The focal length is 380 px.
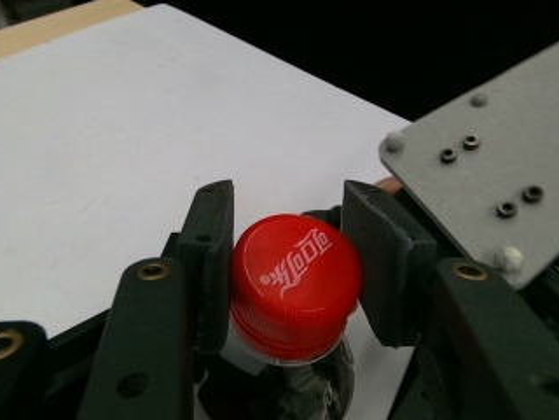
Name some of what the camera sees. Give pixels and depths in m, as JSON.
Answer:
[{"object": "red cap", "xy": [294, 284], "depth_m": 0.086}]

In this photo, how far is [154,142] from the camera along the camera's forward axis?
357 millimetres

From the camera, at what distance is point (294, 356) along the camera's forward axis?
0.09 m

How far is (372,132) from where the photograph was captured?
43.5 centimetres

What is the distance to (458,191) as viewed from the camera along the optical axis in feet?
0.34

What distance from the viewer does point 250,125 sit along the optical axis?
40.1cm

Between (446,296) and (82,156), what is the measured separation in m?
0.34

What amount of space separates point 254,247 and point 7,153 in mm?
326

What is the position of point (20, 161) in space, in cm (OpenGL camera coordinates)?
(-22.1, 4.1, -31.2)

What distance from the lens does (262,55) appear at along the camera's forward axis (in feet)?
1.62

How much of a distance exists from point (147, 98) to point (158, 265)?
14.39 inches

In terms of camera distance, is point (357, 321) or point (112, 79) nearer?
point (357, 321)

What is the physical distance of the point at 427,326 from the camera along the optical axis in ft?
0.25

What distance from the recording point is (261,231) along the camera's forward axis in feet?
0.31

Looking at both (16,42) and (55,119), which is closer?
(55,119)

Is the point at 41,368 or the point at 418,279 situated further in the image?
the point at 418,279

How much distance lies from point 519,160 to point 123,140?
1.085 feet

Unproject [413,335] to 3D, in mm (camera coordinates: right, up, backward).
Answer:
(29, -27, -83)
